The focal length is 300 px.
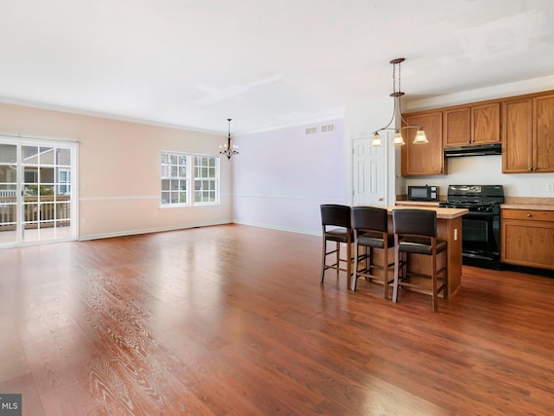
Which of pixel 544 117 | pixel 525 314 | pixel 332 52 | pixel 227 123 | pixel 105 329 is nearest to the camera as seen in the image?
pixel 105 329

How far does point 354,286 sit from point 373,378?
1597 mm

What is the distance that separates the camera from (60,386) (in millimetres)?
1774

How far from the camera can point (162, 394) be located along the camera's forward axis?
173 centimetres

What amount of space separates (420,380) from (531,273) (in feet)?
11.5

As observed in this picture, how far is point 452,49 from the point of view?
3.60 meters

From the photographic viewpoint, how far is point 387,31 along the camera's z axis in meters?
3.18

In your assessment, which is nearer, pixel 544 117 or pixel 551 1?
pixel 551 1

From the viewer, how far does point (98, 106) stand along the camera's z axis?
6.00 metres

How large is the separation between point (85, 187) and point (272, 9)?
5684 mm

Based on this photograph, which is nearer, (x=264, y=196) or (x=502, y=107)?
(x=502, y=107)

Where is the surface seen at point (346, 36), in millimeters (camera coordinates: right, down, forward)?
(735, -1836, 3253)

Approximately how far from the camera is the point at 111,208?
6.87m

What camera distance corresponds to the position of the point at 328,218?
148 inches

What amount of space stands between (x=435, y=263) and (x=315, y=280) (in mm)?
1448

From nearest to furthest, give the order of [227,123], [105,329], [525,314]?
[105,329] → [525,314] → [227,123]

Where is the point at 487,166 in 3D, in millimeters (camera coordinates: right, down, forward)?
(3375, -675, 4978)

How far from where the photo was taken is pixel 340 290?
3511mm

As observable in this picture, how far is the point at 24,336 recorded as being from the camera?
2.34 meters

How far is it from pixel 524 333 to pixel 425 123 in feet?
12.4

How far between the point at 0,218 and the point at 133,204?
8.15ft

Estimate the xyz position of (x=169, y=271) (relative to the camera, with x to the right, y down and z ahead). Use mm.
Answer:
(-1525, 897, 4214)

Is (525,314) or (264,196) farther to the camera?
(264,196)
